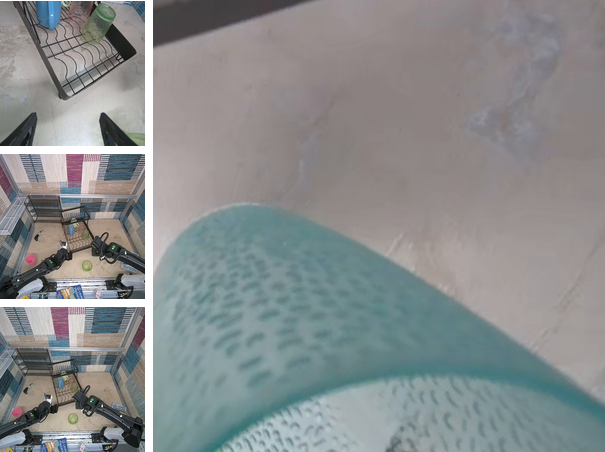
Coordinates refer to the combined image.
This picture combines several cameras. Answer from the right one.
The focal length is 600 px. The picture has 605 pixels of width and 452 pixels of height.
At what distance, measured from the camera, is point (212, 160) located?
0.26 meters

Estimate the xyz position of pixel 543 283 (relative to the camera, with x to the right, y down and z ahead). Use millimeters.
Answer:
(60, 21, 302)

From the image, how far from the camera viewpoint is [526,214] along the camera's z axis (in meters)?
0.30

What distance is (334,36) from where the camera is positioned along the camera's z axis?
0.895ft

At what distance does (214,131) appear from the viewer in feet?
0.85

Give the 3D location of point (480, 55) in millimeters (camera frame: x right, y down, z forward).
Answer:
(38, -68, 291)

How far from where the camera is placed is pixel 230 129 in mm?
262

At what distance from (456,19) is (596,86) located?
0.06m

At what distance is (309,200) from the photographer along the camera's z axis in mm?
273

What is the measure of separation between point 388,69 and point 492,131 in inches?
1.95

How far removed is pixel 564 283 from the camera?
0.999 feet

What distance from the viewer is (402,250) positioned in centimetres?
28.5

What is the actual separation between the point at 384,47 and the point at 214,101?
0.08m

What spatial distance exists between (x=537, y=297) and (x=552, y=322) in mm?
11

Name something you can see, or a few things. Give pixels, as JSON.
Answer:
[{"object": "teal tumbler", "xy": [386, 442]}]
